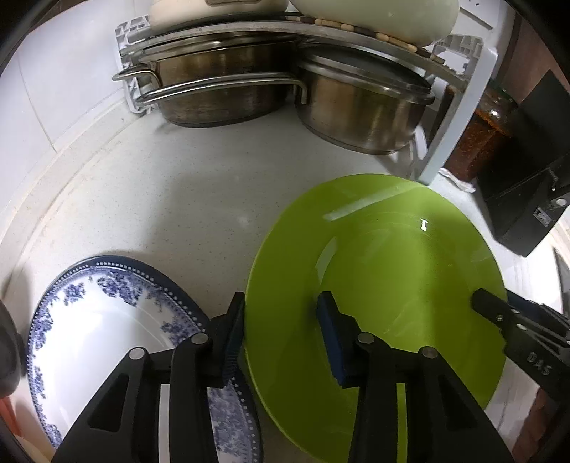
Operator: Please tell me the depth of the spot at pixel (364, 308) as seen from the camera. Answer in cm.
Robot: 12.9
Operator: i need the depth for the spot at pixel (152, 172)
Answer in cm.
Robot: 18.2
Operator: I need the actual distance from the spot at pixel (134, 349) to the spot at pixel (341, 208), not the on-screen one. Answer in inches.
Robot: 5.8
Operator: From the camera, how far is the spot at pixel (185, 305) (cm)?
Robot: 11.0
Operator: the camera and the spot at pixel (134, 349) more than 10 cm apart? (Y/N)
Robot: N
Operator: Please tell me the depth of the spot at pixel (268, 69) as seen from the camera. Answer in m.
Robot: 0.178
